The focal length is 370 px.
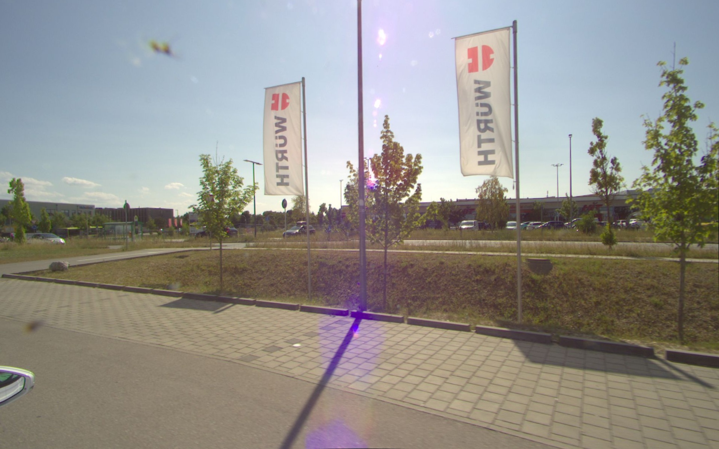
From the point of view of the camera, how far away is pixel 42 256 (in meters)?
18.5

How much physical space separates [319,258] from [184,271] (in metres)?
5.73

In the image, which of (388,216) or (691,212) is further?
(388,216)

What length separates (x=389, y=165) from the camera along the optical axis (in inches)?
409

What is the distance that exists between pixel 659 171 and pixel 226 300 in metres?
9.52

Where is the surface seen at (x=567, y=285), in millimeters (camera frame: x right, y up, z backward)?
(6030, -1507, -10697)

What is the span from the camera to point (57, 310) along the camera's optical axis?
7.28 metres

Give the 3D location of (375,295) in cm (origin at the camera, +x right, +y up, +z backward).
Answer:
(53, -218, -1307)

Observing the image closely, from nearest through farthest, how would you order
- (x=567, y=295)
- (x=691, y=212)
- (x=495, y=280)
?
(x=691, y=212) < (x=567, y=295) < (x=495, y=280)

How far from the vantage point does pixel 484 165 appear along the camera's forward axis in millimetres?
10123

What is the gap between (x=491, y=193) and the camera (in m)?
37.0

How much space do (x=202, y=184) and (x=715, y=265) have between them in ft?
54.9

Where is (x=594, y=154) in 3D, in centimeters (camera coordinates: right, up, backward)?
(1010, 318, -1583)

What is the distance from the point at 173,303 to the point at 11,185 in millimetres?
36150

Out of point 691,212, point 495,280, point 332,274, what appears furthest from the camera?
point 332,274

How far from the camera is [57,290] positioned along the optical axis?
9.64m

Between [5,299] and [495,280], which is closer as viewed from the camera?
[5,299]

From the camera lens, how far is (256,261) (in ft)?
55.5

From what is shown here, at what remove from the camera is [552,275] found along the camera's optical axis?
11302 mm

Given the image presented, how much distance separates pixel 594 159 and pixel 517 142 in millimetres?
8457

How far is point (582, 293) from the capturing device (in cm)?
1041

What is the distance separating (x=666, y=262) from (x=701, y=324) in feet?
9.59

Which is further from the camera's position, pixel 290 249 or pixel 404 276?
pixel 290 249
